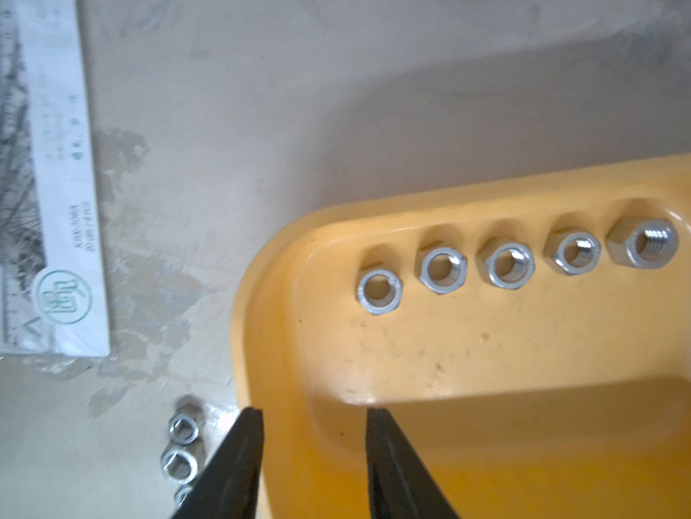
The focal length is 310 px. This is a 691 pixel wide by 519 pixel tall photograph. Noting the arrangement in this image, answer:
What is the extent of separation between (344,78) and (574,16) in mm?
119

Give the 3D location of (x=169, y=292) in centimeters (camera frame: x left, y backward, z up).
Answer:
(10.9, -18.6, -1.9)

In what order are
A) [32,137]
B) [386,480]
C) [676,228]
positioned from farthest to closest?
[676,228] → [32,137] → [386,480]

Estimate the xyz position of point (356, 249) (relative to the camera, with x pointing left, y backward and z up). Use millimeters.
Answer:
(-5, -182, 6)

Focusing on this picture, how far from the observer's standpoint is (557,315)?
19.1cm

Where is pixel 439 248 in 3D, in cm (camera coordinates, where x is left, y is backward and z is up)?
(-4.8, -17.1, 0.6)

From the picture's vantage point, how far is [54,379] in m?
0.193

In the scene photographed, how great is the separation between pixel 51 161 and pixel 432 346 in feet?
0.798

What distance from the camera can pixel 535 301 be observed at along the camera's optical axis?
7.44 inches

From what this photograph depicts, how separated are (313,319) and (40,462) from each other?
0.715 feet

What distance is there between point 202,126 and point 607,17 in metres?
0.217

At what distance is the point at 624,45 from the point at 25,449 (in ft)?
1.406

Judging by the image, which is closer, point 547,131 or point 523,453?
point 547,131

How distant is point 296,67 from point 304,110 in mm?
22

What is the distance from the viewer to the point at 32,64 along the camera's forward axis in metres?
0.156

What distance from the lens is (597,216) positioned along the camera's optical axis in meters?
0.182

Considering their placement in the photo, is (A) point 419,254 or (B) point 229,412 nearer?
(A) point 419,254

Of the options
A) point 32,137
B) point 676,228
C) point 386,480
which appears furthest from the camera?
point 676,228

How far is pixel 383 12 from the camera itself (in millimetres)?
166

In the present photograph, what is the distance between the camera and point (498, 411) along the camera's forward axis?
20.0 cm

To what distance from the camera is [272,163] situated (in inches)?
6.92

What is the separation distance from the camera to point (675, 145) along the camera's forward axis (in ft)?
0.593
